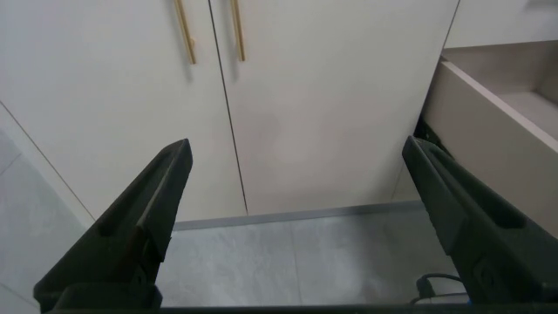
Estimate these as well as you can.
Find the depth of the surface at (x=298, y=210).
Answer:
0.783m
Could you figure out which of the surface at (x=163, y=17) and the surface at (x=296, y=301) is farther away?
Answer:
the surface at (x=296, y=301)
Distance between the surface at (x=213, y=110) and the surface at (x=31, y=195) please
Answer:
0.422m
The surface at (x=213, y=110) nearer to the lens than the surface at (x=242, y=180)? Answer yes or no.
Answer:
yes
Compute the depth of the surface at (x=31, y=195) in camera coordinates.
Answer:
0.585m
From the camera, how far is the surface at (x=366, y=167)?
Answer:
0.697m
